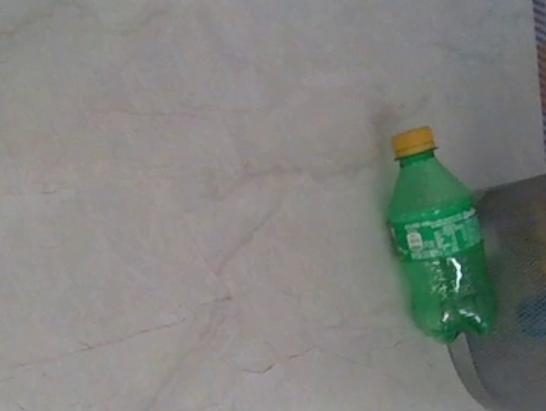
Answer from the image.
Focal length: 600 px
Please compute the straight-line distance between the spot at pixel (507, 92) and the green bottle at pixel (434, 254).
303 millimeters
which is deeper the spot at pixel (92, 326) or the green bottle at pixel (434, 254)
the green bottle at pixel (434, 254)
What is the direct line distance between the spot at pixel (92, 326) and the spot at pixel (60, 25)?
156 millimeters
